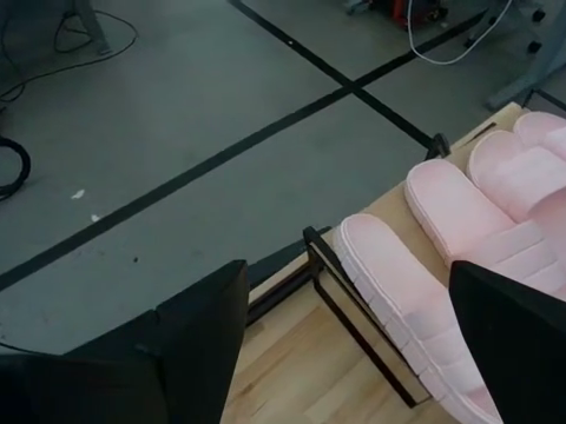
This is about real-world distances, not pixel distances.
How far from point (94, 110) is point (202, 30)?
0.90 meters

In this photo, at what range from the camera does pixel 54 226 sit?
5.562ft

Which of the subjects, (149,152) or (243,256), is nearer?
(243,256)

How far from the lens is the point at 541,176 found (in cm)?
40.4

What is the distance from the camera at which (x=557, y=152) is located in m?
0.45

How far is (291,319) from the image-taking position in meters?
0.53

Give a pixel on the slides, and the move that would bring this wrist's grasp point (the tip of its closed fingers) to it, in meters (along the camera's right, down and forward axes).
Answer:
(491, 224), offset (0.209, -0.006, 0.290)

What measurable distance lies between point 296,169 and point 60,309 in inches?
43.54

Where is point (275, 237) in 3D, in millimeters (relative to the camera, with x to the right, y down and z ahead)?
(-28, 107, 1611)

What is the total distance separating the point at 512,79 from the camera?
6.861 ft

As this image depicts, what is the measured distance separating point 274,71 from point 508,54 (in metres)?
1.44

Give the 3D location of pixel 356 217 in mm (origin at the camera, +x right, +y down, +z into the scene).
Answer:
(81, 6, 410)

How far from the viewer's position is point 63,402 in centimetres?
4.2

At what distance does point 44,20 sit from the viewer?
2458 mm

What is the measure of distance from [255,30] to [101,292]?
1.87 metres

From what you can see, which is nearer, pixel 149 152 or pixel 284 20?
pixel 149 152

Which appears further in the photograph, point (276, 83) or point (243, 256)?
point (276, 83)

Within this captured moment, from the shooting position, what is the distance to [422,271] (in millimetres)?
377
